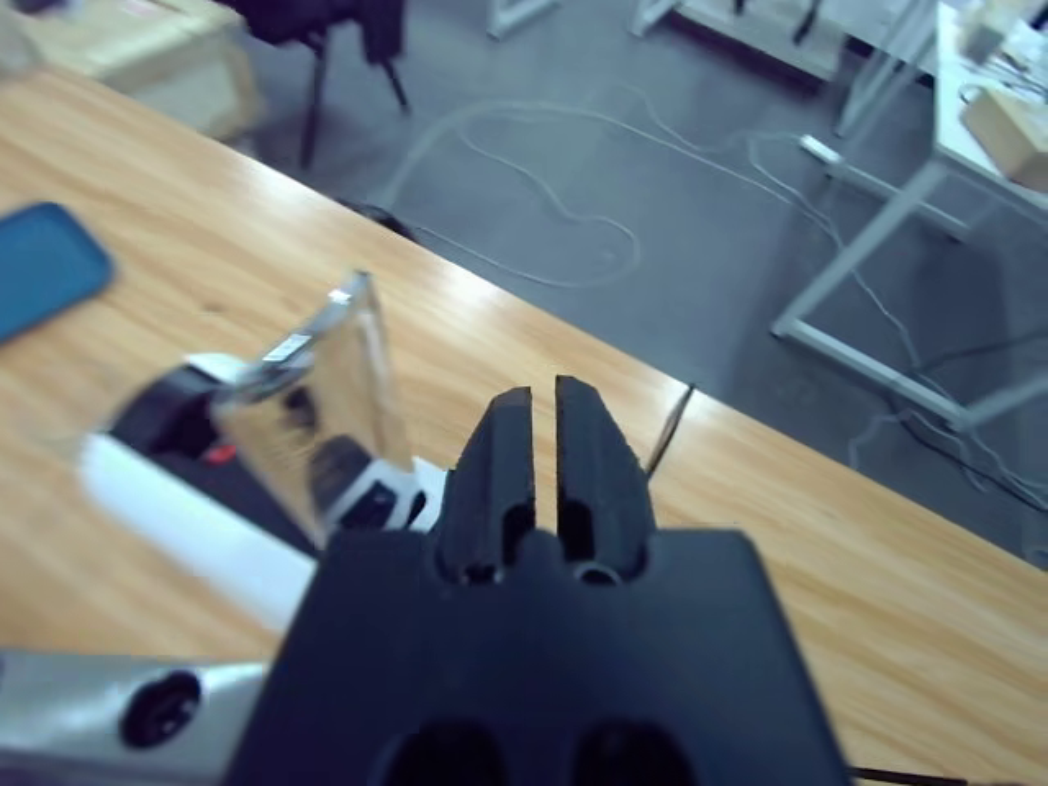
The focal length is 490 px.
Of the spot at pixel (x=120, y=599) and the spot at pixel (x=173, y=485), the spot at pixel (x=173, y=485) is higher.
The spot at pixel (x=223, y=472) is 212 millimetres above the table.
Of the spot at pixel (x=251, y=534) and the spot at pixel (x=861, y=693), the spot at pixel (x=251, y=534) is higher.
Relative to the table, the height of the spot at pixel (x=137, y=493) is 205 millimetres.
